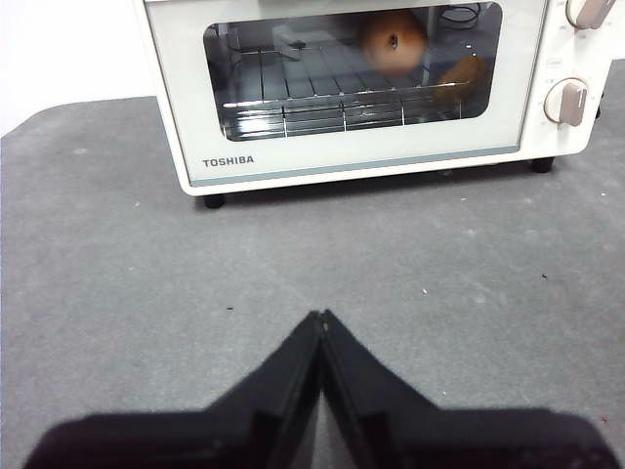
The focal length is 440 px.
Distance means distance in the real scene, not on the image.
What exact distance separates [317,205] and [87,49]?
517 millimetres

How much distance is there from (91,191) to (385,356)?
354 millimetres

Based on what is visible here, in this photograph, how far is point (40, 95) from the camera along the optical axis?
707 millimetres

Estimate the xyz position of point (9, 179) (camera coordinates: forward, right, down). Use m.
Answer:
(0.492, -0.343, -0.062)

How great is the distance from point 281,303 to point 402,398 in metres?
0.225

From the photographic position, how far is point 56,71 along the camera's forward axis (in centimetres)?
69.1

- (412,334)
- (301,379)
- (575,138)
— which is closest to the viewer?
(301,379)

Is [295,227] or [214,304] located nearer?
[214,304]

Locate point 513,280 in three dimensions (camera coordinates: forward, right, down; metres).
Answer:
(0.306, 0.133, 0.032)

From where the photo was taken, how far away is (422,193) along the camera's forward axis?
0.411m

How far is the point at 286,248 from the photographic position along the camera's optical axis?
35.5cm

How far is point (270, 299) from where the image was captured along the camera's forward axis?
30.7cm

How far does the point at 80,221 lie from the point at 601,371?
1.370ft

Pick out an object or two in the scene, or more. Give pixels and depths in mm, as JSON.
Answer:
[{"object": "potato", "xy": [394, 42], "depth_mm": 340}, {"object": "cream-white oven", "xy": [371, 147], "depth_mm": 381}, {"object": "table", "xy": [118, 264], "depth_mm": 350}]

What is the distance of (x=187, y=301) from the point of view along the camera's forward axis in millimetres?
310

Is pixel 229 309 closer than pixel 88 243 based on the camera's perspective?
Yes

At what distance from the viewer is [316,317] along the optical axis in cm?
12.7

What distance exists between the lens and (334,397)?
0.099 m
